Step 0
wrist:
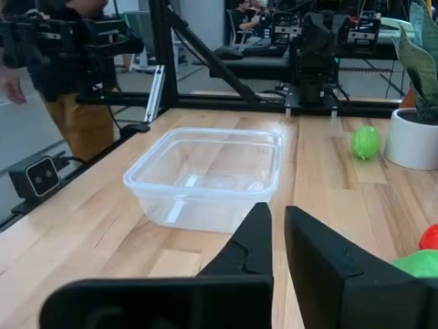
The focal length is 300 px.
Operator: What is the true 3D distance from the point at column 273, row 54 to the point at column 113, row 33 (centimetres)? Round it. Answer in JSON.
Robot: {"answer_cm": 52}
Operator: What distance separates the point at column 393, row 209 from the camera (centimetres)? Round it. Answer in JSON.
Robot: {"answer_cm": 36}
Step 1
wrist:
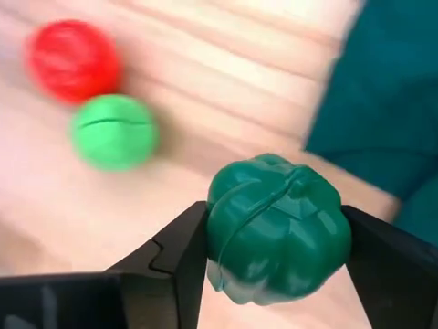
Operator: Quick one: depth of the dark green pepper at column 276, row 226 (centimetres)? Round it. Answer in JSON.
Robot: {"answer_cm": 8}
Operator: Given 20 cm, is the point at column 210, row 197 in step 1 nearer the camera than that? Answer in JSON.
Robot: {"answer": true}
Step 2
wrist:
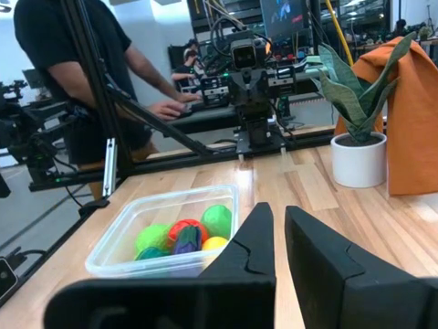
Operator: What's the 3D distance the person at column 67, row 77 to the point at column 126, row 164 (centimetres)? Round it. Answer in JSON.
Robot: {"answer_cm": 32}
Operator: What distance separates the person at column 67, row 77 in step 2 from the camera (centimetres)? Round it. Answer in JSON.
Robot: {"answer_cm": 88}
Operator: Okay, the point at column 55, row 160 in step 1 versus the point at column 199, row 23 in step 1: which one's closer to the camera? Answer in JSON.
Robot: {"answer": "point at column 199, row 23 in step 1"}
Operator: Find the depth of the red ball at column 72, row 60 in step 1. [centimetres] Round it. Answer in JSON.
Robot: {"answer_cm": 19}
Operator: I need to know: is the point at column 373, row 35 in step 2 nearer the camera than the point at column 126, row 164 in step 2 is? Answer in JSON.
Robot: {"answer": false}
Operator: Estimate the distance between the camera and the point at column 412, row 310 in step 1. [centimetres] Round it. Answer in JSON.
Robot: {"answer_cm": 7}
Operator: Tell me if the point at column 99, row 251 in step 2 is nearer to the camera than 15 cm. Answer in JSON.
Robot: {"answer": false}
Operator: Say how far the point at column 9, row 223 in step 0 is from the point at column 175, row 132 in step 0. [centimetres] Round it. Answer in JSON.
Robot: {"answer_cm": 23}
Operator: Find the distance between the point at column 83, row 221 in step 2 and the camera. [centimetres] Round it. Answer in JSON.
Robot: {"answer_cm": 60}
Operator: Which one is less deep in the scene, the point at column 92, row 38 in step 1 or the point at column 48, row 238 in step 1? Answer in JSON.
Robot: {"answer": "point at column 92, row 38 in step 1"}
